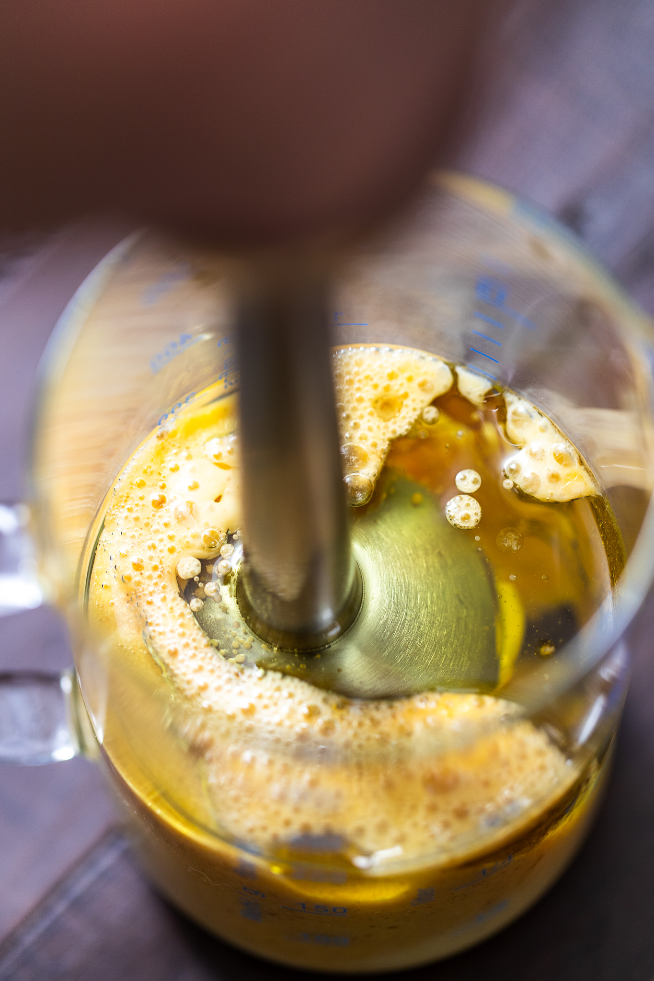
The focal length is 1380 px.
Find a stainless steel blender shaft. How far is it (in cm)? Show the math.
Pixel: (292, 463)
Edges: (281, 260), (301, 648)
Span in the image = √((301 - 281)² + (648 - 260)²) = 389 px
Physical span ≈ 7.0 cm
Distance = focal length × physical span / span in the image = 1380 × 7.0 / 389 = 24.8 cm
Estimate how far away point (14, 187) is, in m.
0.181
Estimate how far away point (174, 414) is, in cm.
36.4
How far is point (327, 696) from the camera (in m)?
0.301
